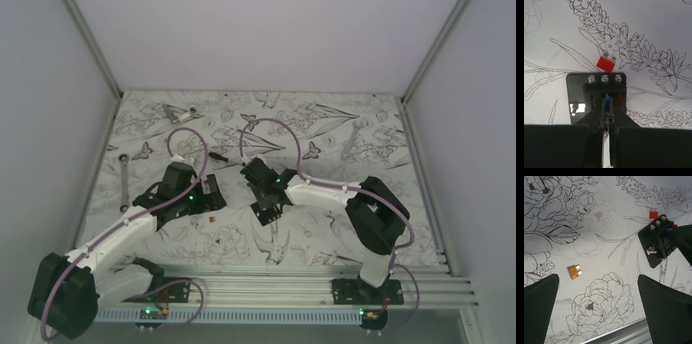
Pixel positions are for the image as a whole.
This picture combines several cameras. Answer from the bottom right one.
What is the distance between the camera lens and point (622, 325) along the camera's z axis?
0.964ft

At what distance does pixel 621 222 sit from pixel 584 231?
6.6cm

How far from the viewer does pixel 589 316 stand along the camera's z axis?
245 mm

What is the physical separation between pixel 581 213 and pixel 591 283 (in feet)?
0.366

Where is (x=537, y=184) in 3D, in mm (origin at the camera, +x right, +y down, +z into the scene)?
(-84, -91, 158)

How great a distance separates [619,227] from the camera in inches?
9.02

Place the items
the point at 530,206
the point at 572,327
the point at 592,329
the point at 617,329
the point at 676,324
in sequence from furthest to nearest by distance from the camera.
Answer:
the point at 617,329, the point at 592,329, the point at 572,327, the point at 530,206, the point at 676,324

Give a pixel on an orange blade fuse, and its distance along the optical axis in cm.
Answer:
[575,271], 20.7 cm

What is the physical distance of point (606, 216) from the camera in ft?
0.697

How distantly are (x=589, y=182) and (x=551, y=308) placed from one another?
0.167 metres

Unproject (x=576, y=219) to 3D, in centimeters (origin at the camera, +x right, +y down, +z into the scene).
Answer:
(-4.5, -5.8, 19.1)

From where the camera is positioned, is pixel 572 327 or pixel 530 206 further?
pixel 572 327

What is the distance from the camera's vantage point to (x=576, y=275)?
20.9 centimetres

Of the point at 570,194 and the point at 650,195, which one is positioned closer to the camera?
the point at 570,194

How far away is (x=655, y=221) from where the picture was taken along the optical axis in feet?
0.840

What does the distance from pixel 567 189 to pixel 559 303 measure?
16.5cm

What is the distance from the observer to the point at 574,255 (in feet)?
0.666

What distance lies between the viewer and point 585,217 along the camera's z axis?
19.7cm
